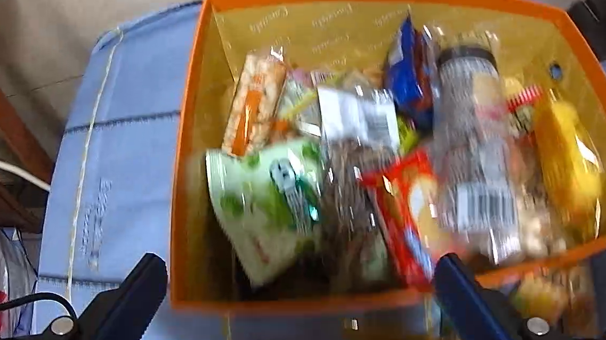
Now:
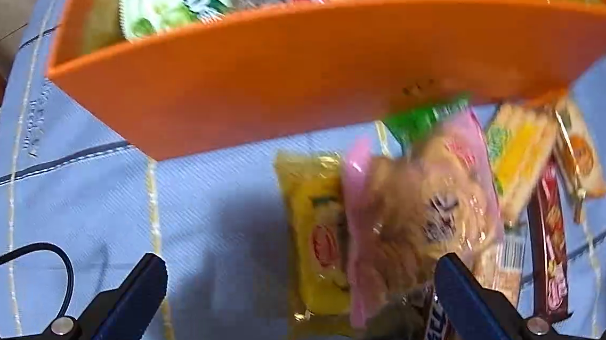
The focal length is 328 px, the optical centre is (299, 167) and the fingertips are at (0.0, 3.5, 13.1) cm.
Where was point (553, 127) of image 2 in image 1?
[564, 298]
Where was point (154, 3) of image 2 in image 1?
[243, 179]
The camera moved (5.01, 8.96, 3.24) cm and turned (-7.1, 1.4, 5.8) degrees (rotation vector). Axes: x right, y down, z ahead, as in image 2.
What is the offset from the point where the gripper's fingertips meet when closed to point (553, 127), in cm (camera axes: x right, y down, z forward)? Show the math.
Match in image 1: (564, 298)
Lens distortion: too large to triangulate
Depth by eye ≈ 17.1 cm
Right of the camera ≈ 17.1 cm
Down from the camera ≈ -2.7 cm
From the fingertips = (right, down, depth) − fingertips = (17.1, -2.7, 17.1) − (0.0, 3.5, 13.1) = (17.1, -6.2, 4.0) cm
Would the fingertips close on that exact spot? no
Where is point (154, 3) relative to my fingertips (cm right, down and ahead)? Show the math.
Match in image 1: (243, 179)
Lens distortion: too large to triangulate
Depth by eye ≈ 17.6 cm
Right of the camera ≈ -9.3 cm
Down from the camera ≈ -10.5 cm
From the fingertips = (right, down, depth) − fingertips = (-9.3, -10.5, 17.6) − (0.0, 3.5, 13.1) = (-9.3, -14.0, 4.5) cm
Would the fingertips close on that exact spot? no
